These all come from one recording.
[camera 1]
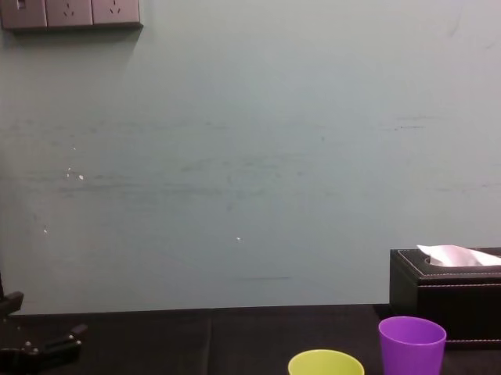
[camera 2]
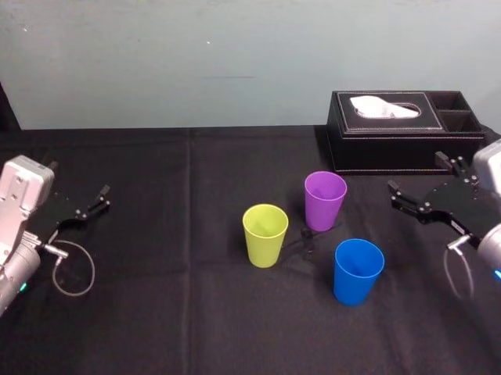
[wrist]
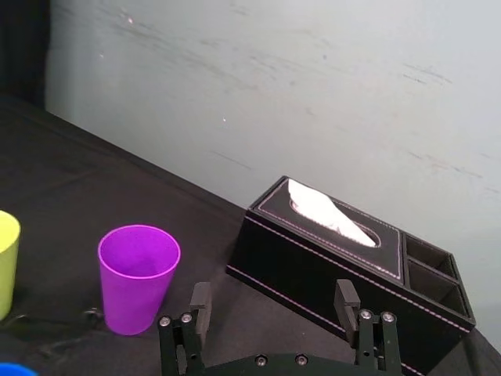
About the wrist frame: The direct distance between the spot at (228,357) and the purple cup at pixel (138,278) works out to twelve centimetres.
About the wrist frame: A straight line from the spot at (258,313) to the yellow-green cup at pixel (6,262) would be twenty-three centimetres long.
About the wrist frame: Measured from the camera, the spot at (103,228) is thirty-seven centimetres away.
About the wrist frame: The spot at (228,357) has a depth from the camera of twenty-eight centimetres.
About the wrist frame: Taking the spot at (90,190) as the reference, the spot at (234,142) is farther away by thirty-three centimetres.
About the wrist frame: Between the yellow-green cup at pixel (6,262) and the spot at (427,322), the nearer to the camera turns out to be the yellow-green cup at pixel (6,262).
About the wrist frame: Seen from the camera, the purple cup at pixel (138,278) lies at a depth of twenty-three centimetres.
